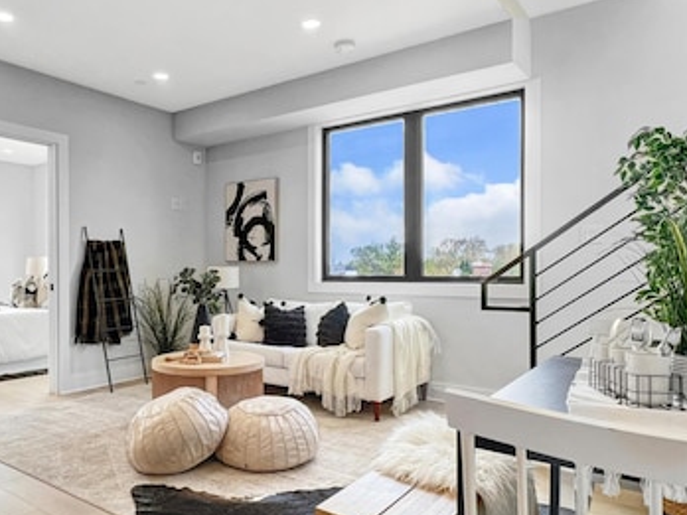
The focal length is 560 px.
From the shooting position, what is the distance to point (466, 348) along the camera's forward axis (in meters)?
4.42

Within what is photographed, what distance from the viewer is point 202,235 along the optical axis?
589cm

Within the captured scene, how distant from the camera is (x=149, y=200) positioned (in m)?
5.28

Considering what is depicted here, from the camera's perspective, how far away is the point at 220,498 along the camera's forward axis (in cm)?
237

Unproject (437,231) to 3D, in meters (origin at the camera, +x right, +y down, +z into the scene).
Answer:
(0.72, -0.19, 4.74)

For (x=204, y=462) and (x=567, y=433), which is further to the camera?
(x=204, y=462)

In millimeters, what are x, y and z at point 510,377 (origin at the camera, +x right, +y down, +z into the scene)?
(1187, 902, 4263)

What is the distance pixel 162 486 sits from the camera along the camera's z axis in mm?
2452

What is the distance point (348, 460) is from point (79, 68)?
3533 millimetres

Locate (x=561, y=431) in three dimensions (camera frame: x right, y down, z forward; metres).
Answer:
(0.28, 0.23, 0.78)

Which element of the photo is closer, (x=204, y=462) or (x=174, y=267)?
(x=204, y=462)

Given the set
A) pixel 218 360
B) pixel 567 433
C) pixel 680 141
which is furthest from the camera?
pixel 218 360

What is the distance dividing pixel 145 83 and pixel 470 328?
131 inches

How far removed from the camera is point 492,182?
14.8 ft

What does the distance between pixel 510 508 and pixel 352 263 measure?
145 inches

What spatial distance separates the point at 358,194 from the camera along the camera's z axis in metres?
5.16

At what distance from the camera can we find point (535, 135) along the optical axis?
164 inches

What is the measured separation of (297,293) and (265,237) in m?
0.65

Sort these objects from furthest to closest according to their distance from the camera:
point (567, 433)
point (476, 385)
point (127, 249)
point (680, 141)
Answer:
1. point (127, 249)
2. point (476, 385)
3. point (680, 141)
4. point (567, 433)

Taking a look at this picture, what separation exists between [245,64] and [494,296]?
8.46 feet

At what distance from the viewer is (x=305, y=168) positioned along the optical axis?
5.31 meters

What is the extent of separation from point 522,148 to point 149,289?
3462 millimetres
